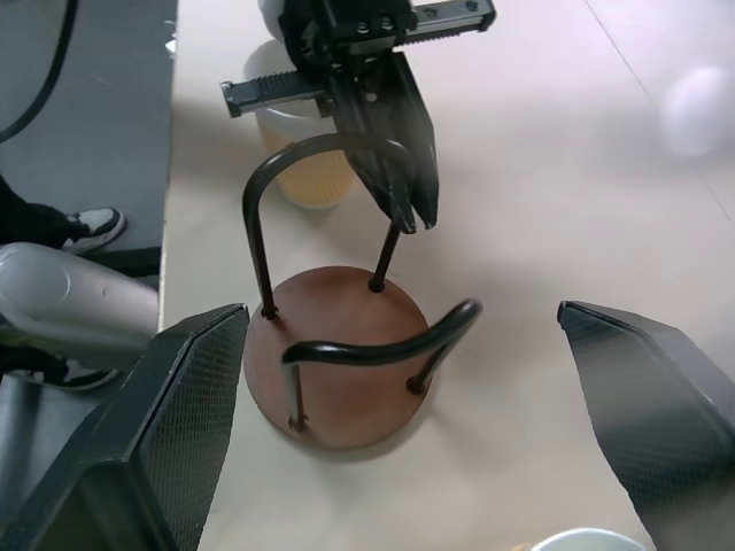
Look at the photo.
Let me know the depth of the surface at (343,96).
18.0 cm
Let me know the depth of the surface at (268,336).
24.6 cm
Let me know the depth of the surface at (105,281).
42.1 cm
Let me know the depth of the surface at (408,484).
22.6 cm
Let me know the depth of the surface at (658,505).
7.0 cm
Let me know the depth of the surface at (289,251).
28.3 cm
